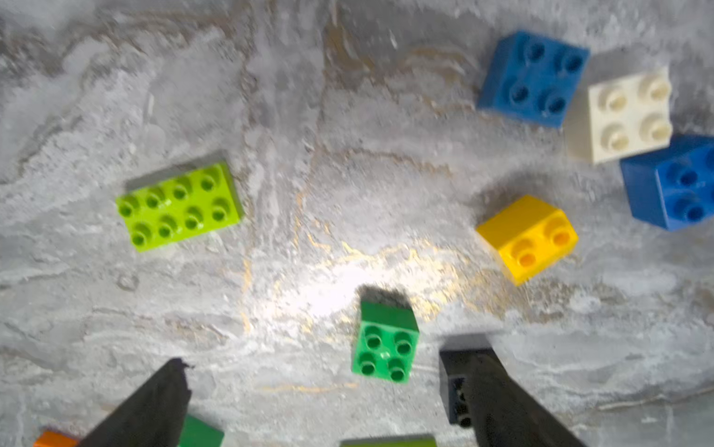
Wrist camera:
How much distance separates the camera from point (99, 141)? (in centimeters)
16.0 centimeters
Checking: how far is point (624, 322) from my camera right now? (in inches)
7.7 inches
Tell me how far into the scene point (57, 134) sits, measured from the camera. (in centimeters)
15.8 centimeters
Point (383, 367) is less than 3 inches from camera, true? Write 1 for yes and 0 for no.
0
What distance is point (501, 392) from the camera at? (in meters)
0.085 meters
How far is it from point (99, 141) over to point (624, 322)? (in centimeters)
31.2 centimeters
